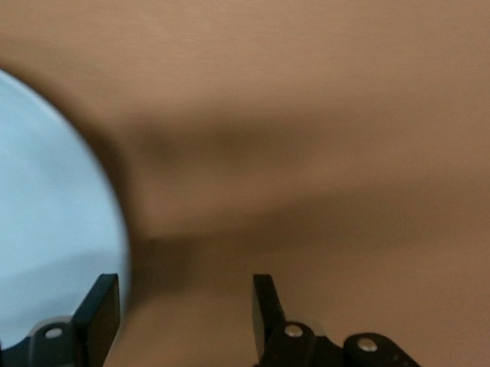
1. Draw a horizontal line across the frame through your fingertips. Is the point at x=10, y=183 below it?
No.
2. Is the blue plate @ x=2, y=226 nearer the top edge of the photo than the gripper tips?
Yes.
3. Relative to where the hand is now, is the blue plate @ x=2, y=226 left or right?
My answer: left.
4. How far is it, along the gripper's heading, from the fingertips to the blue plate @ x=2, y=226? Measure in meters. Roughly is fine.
0.03 meters or so.
